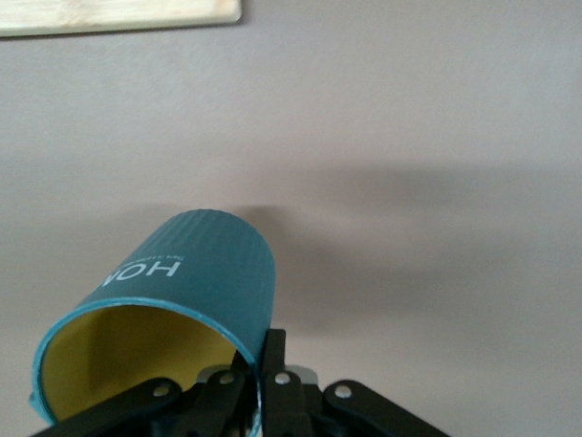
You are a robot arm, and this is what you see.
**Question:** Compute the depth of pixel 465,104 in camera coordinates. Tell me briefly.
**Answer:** The image puts pixel 465,104 at a depth of 9.7 inches.

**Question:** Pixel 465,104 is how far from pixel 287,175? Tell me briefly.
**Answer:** The estimated distance from pixel 465,104 to pixel 287,175 is 5.1 inches.

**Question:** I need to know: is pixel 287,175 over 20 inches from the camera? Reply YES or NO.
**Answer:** NO.

